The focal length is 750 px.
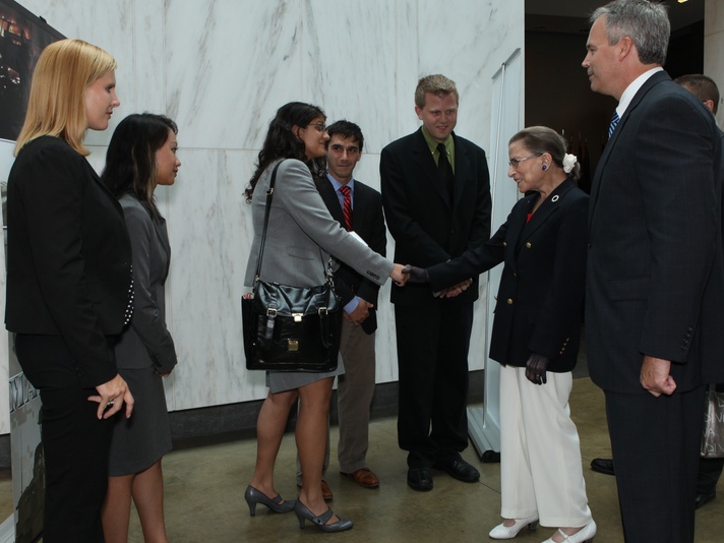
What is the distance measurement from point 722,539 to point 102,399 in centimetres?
261

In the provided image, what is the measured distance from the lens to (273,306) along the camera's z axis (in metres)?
2.95

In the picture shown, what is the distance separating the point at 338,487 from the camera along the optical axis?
3.78 metres

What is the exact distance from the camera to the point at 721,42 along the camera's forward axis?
7.56 m

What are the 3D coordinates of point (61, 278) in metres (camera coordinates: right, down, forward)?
(-0.76, 0.02, 1.86)

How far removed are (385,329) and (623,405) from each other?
3076mm

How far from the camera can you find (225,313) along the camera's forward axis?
4718 mm

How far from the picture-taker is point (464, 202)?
381cm

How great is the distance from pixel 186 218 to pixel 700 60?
12.1 meters

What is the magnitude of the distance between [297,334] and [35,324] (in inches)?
47.4

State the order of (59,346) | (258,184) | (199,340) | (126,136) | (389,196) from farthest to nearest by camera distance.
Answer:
(199,340), (389,196), (258,184), (126,136), (59,346)

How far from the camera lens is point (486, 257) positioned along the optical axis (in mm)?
3469

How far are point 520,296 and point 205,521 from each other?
5.69 feet

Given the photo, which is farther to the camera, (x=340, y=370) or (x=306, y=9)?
(x=306, y=9)

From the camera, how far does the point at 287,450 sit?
437 cm

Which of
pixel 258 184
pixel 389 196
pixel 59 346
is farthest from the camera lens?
pixel 389 196

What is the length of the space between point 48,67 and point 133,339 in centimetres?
91

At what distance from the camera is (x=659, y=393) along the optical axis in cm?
209

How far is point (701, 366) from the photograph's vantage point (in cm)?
211

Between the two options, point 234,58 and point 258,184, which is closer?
point 258,184

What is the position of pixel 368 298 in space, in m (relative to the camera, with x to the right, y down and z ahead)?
(0.03, 0.12, 3.47)

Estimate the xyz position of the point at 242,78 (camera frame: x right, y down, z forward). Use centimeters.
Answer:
(-75, -121, 468)

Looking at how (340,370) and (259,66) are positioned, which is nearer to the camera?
(340,370)
